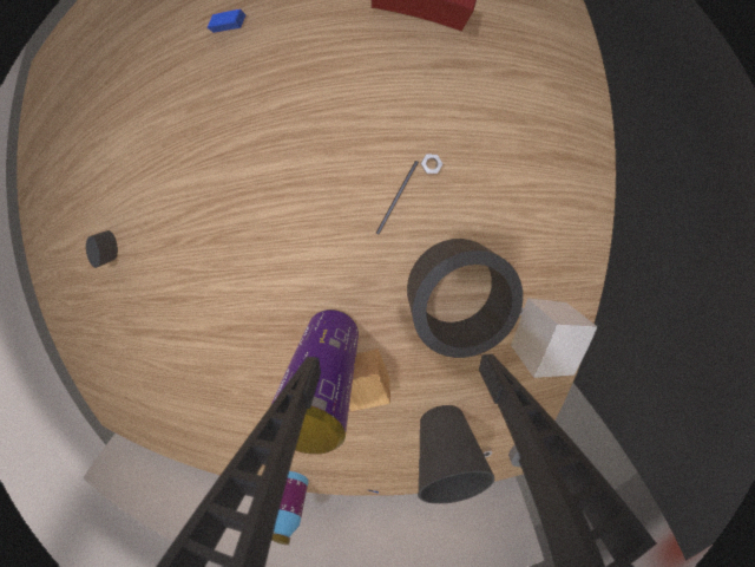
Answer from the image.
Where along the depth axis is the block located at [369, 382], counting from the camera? 239 millimetres
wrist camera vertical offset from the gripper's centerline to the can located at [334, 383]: down by 50 millimetres
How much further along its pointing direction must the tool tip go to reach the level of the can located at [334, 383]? 45 millimetres
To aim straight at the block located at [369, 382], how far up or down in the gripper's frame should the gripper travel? down by 101 millimetres
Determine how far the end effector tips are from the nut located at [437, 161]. 173 millimetres
